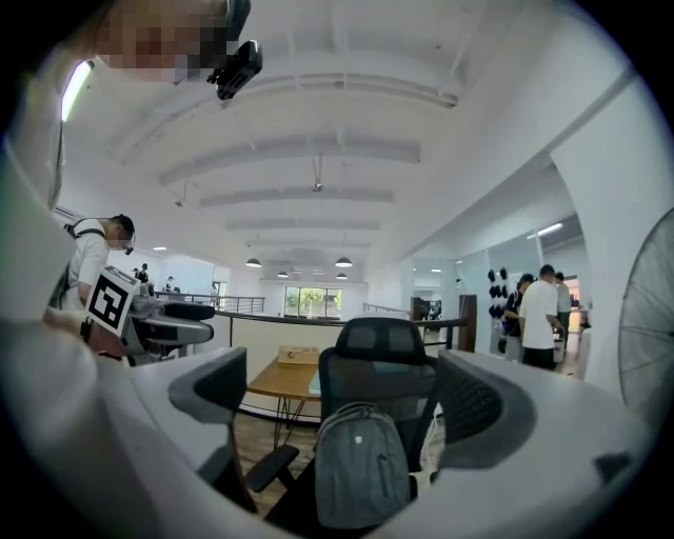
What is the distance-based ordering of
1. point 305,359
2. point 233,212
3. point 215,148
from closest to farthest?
point 305,359, point 215,148, point 233,212

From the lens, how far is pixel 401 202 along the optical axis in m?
3.264

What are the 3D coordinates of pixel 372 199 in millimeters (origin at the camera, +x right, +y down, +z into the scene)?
(821, -1725, 3595)

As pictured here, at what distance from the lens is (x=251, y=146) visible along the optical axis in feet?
6.899

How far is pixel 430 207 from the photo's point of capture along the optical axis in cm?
212.1

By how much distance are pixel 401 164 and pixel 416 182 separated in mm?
435

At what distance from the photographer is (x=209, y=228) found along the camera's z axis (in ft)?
15.569

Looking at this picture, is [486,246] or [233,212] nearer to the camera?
[486,246]

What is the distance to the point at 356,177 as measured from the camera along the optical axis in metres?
3.050

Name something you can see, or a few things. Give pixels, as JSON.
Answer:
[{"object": "backpack", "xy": [362, 467]}]

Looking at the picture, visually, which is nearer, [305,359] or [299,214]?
[305,359]

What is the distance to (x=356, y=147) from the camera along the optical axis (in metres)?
2.233

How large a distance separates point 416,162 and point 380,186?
3.615 ft

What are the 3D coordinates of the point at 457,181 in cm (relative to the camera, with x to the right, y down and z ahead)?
(137.9, -103.7, 144.3)

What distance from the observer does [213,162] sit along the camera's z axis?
7.425ft

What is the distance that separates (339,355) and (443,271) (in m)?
4.463

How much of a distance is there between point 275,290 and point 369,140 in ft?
19.205

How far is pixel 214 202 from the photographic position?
11.936ft
